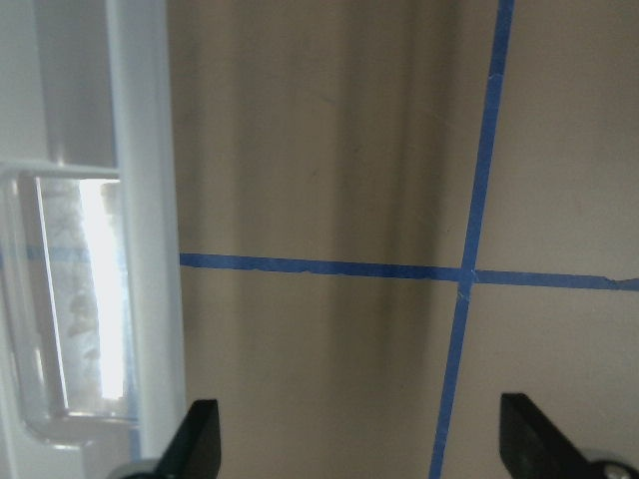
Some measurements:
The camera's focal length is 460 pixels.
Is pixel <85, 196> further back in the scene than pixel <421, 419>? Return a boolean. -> False
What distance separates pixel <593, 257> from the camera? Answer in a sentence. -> Its depth is about 33.7 cm.
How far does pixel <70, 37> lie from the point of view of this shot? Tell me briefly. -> Estimated at 28.8 cm.
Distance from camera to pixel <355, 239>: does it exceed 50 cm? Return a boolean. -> False
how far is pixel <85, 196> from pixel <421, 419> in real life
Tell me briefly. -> Close to 30.0 cm.
